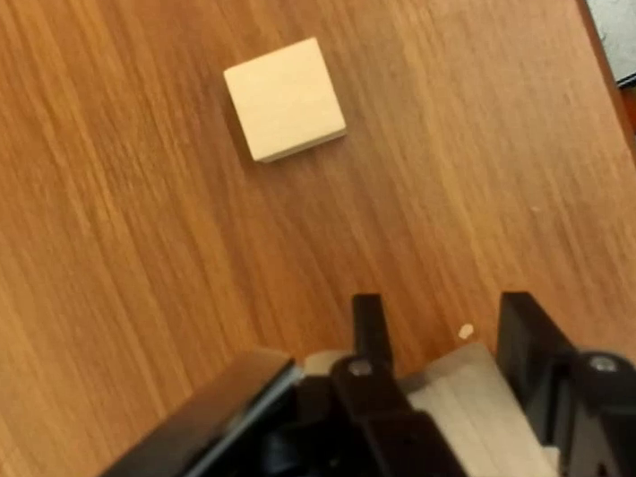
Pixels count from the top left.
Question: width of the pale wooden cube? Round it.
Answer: 3 centimetres

